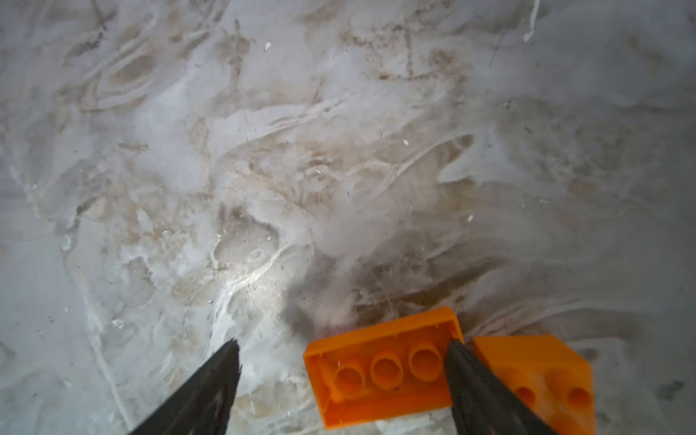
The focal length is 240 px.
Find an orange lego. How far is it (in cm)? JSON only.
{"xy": [375, 369], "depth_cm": 9.4}
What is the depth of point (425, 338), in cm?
9.3
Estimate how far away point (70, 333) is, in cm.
14.0
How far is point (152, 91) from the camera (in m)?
0.12
